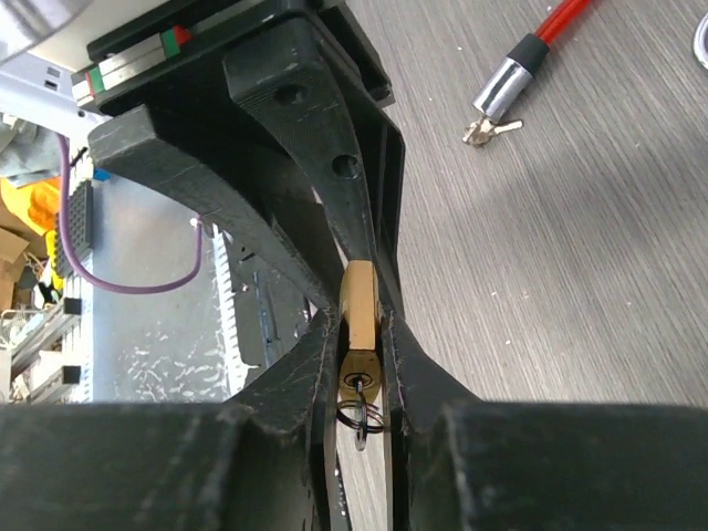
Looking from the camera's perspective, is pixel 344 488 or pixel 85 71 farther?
pixel 344 488

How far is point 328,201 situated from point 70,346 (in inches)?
32.29

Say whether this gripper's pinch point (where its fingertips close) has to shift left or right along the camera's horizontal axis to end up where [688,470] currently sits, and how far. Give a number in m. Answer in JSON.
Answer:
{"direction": "right", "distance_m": 0.019}

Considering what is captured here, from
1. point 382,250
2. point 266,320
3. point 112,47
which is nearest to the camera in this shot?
point 112,47

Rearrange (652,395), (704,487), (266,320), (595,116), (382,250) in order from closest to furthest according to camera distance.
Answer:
(704,487) → (382,250) → (652,395) → (595,116) → (266,320)

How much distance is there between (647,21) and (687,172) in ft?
0.34

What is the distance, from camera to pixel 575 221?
0.30 metres

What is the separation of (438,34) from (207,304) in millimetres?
374

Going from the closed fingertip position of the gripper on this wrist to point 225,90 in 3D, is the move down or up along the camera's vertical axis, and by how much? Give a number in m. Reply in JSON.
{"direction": "up", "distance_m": 0.064}

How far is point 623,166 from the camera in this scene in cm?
28.6

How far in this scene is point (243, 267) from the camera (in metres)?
0.52

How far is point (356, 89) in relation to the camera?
14.3 cm

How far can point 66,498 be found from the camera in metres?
0.03

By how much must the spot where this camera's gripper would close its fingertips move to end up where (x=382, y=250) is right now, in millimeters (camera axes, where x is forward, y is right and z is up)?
(39, 8, 23)

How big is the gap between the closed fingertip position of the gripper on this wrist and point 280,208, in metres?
0.05

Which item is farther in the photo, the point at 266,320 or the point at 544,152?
the point at 266,320

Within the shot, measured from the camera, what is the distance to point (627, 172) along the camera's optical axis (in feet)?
0.93

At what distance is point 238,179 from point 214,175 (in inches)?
0.41

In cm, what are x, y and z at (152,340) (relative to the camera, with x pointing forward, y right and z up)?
(62.8, -26.1, -9.7)

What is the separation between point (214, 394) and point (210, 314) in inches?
3.49

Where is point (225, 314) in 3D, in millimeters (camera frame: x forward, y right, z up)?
(532, -141, -54)

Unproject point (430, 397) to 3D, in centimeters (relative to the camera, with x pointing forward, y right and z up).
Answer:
(8.1, 1.3, -2.3)

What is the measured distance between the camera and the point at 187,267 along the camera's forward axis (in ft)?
1.98

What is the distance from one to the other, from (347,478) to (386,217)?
27.0 centimetres

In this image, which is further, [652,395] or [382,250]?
[652,395]

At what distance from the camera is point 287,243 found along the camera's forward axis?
16.4 centimetres

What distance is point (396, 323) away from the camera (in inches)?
5.06
